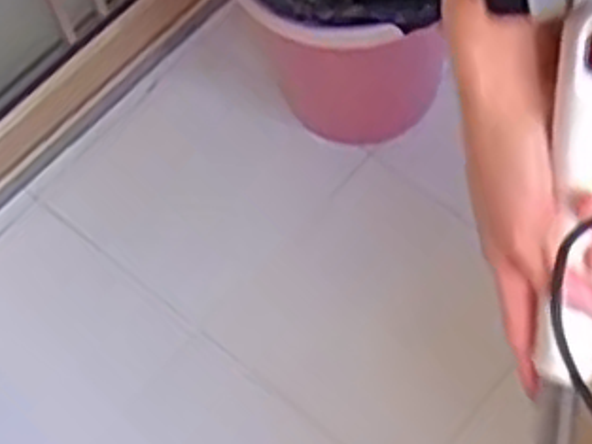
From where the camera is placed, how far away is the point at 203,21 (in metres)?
1.462

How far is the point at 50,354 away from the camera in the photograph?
4.582 ft

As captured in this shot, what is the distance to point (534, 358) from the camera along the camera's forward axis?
1.799 ft

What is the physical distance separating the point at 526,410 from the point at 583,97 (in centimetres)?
77.8

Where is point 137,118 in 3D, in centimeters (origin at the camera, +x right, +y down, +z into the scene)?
(-19.2, -12.6, 144.8)

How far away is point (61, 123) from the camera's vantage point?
1.410 metres

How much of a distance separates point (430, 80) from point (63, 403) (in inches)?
22.45

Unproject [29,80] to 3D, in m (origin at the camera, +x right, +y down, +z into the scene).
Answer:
(-0.298, -0.159, 1.349)

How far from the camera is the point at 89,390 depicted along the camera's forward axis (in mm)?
1404

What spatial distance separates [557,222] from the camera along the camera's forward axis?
0.493 metres

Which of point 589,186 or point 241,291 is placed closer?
point 589,186

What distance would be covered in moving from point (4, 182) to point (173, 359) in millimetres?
285

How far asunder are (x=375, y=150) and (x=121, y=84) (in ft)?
1.037

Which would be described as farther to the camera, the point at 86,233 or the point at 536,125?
the point at 86,233

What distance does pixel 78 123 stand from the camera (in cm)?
142.5

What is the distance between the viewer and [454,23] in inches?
19.07

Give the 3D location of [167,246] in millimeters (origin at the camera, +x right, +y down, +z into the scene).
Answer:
(-154, 30, 1431)

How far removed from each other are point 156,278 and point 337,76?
336 mm

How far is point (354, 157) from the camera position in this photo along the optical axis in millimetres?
1423

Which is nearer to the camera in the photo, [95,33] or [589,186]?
[589,186]
